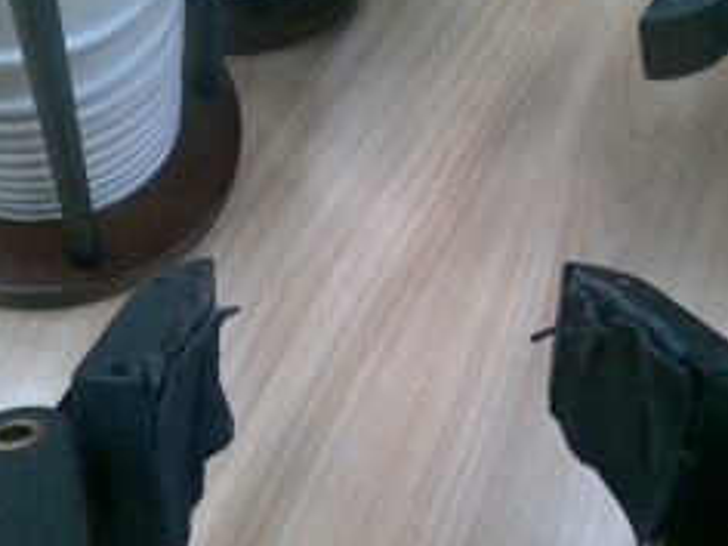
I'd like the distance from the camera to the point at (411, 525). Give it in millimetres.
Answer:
168 millimetres
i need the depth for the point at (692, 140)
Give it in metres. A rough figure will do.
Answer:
0.26 metres
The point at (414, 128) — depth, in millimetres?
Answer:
226 millimetres
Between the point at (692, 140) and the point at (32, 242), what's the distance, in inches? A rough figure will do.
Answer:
9 inches
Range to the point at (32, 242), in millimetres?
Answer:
163 millimetres
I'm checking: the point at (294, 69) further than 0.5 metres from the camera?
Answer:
no
